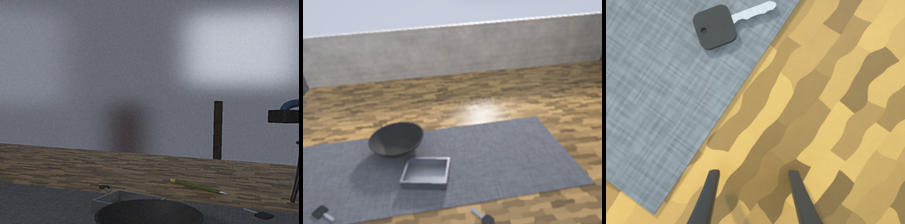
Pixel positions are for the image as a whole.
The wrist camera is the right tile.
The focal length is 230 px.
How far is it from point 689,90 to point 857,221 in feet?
0.45

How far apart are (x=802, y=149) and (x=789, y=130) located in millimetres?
15

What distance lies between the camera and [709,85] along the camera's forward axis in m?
0.15

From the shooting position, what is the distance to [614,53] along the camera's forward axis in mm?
153

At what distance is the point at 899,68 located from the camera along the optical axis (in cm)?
14.3

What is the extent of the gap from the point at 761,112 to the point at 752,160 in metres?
0.03

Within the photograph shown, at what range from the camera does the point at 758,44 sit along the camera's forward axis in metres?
0.15

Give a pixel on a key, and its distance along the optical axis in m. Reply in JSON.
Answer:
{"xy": [724, 23], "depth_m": 0.146}

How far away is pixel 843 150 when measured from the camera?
0.14 meters

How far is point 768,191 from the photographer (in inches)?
5.78

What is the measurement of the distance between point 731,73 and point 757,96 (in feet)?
0.07

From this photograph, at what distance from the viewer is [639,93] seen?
0.15 metres

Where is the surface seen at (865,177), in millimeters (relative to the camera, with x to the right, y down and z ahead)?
(70, 42, 143)

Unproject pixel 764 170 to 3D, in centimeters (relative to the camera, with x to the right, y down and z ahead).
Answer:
(0.6, 3.8, 14.7)

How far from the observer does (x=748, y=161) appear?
14.8 cm
